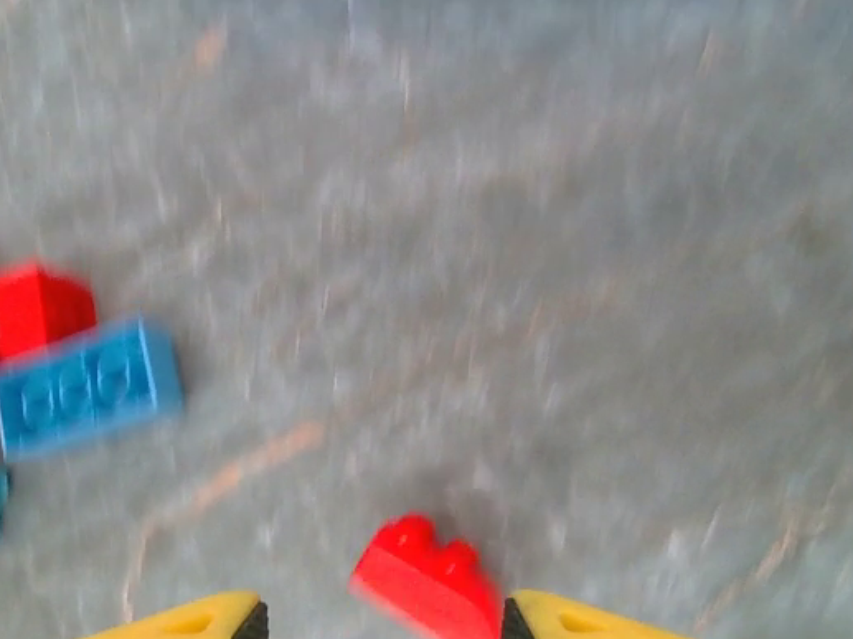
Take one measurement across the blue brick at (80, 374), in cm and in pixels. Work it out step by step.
Actual size: about 3.7 cm
Edges: (71, 339), (98, 436)
Apparent size = sqrt((98 - 71)^2 + (436 - 339)^2) = 101 px
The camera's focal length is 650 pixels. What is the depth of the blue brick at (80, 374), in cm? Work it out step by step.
Distance = focal length * actual size / apparent size = 650 * 3.7 / 101 = 23.8 cm
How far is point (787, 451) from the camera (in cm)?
19.8
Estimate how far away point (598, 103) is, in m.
0.23
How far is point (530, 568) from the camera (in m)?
0.21
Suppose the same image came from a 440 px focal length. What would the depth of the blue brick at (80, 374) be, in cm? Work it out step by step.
Distance = focal length * actual size / apparent size = 440 * 3.7 / 101 = 16.1 cm
